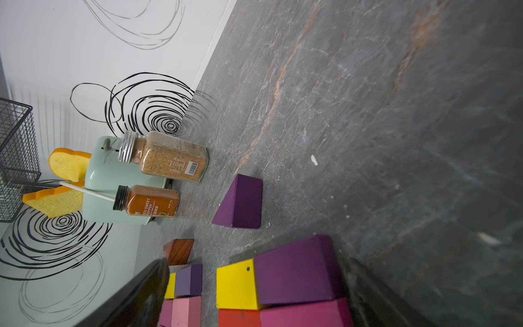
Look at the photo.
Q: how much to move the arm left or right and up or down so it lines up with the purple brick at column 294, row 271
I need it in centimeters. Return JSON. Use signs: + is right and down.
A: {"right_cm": 2.2, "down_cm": 1.4}
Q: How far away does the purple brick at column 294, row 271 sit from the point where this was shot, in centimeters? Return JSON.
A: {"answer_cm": 10.8}
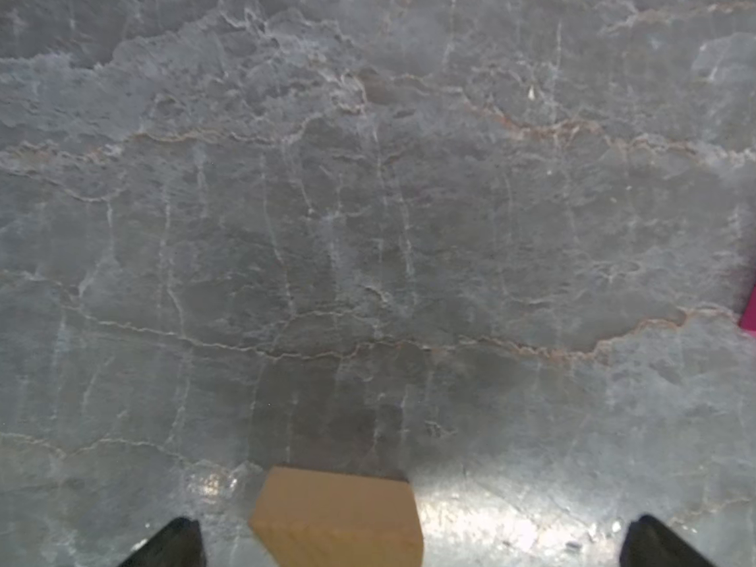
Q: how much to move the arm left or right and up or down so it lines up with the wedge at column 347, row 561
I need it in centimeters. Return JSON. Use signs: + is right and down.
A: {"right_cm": -1.4, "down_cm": 1.0}
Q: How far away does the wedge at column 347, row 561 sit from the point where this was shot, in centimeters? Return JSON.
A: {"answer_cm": 10.1}
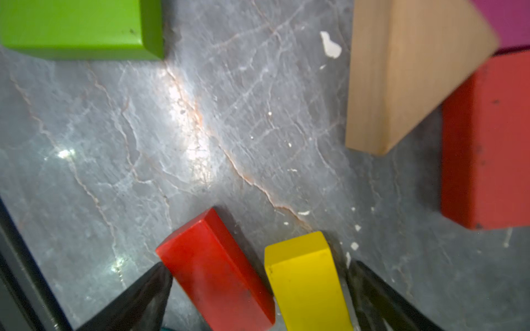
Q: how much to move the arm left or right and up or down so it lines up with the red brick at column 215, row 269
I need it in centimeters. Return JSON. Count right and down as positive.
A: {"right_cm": -2.1, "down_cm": -1.1}
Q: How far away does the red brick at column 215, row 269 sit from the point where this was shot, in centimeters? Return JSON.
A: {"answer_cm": 8.4}
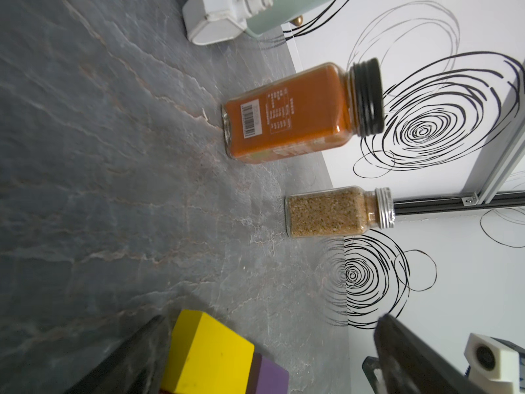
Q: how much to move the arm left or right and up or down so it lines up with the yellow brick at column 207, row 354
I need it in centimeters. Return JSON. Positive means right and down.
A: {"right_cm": -3.1, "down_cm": 2.3}
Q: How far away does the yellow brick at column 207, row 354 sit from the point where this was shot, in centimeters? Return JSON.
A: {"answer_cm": 10.7}
